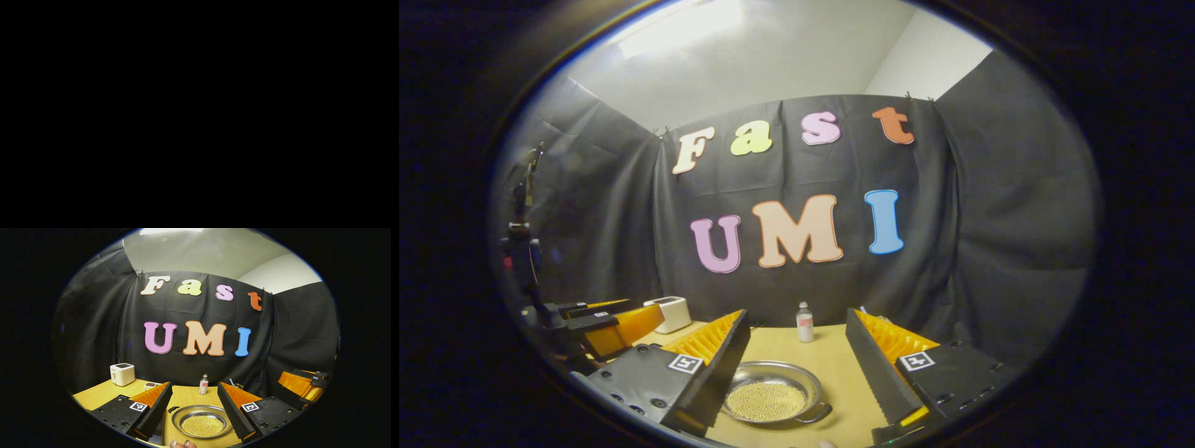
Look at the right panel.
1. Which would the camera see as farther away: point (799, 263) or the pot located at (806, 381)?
Point (799, 263) is deeper.
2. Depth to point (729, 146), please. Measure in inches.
About 37.6 in from the camera.
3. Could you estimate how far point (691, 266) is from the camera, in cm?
It's 89.3 cm away.
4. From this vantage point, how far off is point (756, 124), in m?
0.958 m from the camera.
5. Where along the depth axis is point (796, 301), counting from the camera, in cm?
Close to 83.2 cm.
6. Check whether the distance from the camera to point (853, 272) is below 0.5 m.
Nope.
